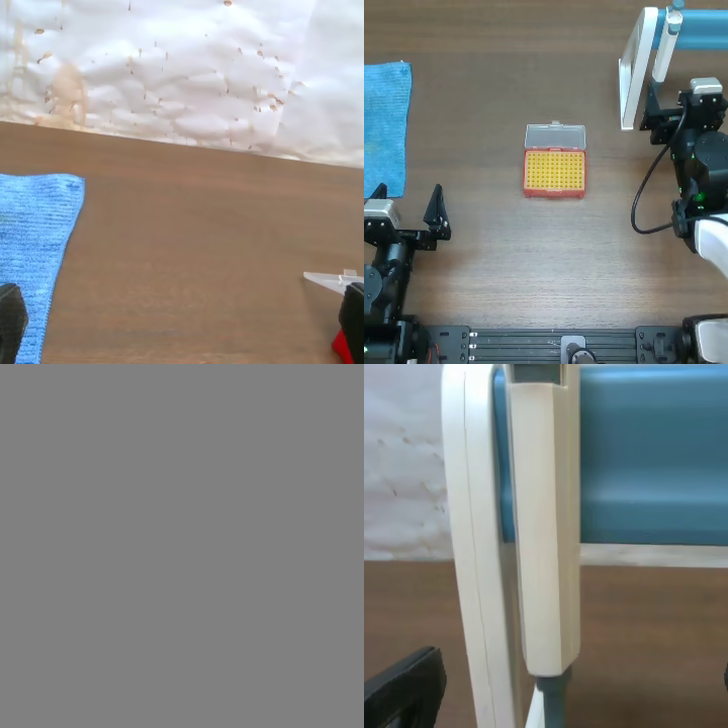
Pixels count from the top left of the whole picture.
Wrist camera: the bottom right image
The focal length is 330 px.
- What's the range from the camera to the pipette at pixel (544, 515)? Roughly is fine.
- 12 cm.
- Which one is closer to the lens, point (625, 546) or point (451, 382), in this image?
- Point (451, 382).
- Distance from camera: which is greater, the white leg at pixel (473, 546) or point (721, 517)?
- The white leg at pixel (473, 546).
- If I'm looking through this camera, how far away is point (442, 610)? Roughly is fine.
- 44 cm.
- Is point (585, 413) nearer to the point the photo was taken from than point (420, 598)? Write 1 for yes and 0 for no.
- 1
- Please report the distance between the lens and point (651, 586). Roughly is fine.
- 43 cm.
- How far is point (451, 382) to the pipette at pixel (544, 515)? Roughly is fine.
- 6 cm.
